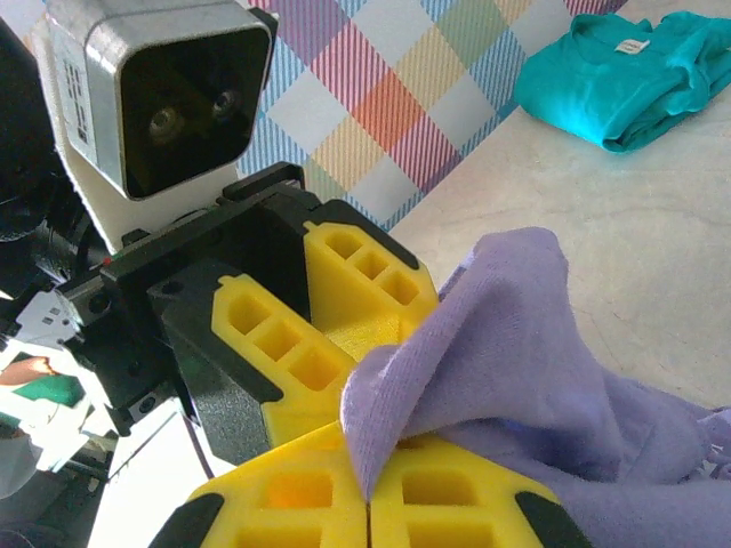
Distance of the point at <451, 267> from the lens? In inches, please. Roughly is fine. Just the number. 22
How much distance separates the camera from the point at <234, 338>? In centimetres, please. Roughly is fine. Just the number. 11
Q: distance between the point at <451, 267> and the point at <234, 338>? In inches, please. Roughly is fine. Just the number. 18
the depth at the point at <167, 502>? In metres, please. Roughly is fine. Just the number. 0.70
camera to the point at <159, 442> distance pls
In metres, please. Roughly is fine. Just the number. 0.85
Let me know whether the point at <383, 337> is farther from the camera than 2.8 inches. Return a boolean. true
